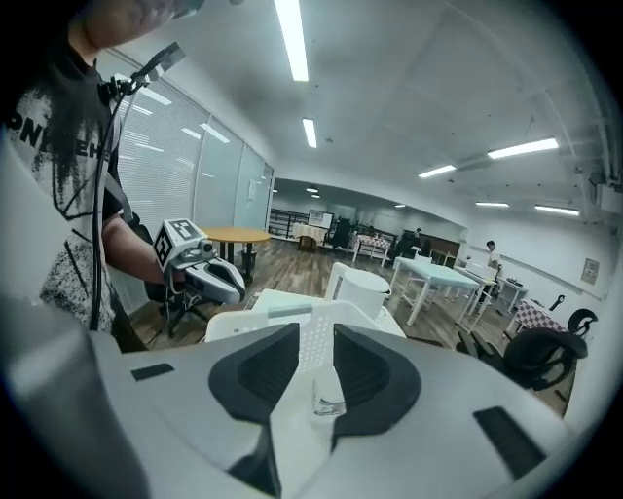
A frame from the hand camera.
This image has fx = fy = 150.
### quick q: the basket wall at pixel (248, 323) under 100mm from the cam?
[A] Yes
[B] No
B

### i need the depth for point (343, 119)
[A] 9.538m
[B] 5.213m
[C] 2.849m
C

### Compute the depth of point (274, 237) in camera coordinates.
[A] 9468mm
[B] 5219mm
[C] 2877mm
B

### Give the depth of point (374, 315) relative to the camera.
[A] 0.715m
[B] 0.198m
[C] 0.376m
C

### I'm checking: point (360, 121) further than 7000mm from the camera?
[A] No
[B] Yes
A

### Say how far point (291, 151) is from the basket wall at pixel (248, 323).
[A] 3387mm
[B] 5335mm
B

